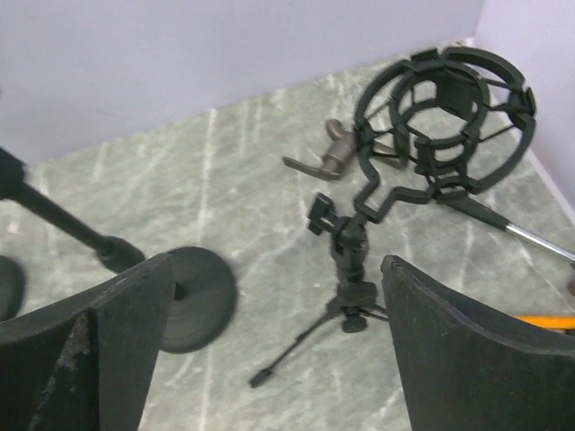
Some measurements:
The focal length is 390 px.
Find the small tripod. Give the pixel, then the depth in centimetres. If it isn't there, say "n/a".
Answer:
column 347, row 298, 24.1cm
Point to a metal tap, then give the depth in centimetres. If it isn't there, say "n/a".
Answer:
column 336, row 152, 43.4cm
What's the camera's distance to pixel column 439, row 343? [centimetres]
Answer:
9.2cm
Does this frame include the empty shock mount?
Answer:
yes
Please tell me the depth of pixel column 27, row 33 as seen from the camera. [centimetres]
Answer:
38.3cm
